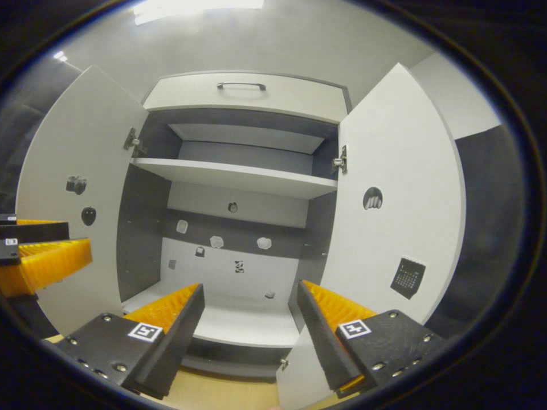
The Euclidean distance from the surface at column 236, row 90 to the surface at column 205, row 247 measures 59 centimeters.
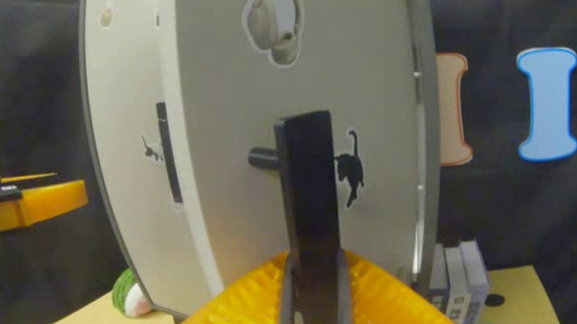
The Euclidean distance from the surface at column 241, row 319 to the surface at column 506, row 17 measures 80 centimeters.
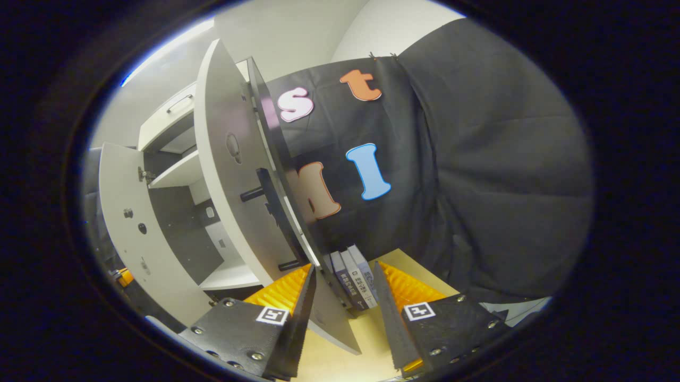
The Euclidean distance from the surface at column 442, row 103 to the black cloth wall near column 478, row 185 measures 46 centimeters.
